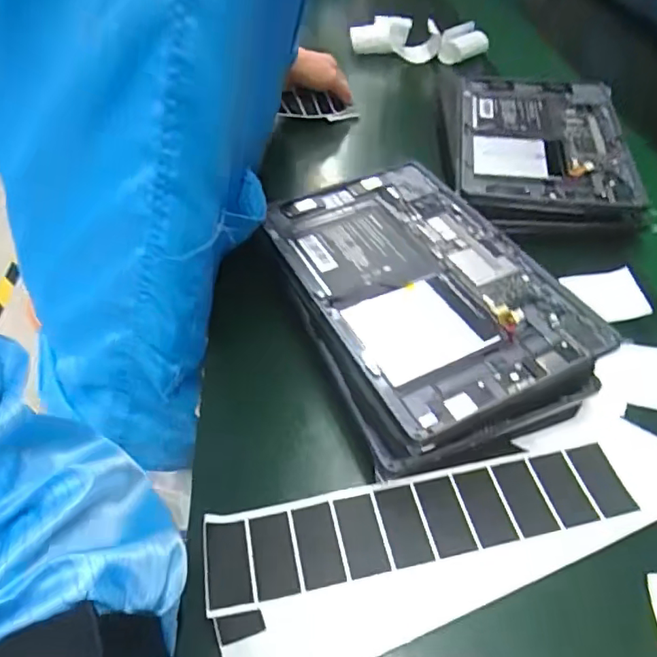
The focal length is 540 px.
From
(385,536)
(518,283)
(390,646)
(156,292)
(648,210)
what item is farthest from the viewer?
(648,210)

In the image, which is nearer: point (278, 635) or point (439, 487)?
point (278, 635)

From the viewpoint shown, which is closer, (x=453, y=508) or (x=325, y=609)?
(x=325, y=609)

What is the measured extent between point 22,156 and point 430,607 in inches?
15.22

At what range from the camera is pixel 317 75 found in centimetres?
66.5

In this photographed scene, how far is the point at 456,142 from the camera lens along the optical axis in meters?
0.557

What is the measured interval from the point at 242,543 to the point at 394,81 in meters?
0.747

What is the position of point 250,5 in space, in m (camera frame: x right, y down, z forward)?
(-0.061, -0.252, 0.418)

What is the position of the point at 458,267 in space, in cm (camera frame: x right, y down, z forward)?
(10.1, -4.7, 41.7)

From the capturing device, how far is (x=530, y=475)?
35.4cm

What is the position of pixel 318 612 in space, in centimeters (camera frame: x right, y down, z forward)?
(-0.5, 15.7, 29.9)

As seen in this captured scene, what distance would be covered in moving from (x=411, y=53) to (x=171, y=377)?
66.0cm

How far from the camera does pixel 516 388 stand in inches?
13.25

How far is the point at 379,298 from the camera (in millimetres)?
396

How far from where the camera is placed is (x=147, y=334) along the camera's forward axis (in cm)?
39.8

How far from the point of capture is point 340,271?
0.415 metres

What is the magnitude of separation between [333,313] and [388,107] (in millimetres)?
594

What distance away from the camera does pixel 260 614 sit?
297 millimetres

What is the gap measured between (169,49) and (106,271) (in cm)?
18.1

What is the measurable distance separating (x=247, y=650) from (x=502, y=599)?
142 mm

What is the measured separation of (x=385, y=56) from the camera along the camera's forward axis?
831 millimetres

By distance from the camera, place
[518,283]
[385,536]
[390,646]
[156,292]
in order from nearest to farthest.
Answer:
[390,646], [385,536], [156,292], [518,283]

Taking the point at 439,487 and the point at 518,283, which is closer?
the point at 439,487
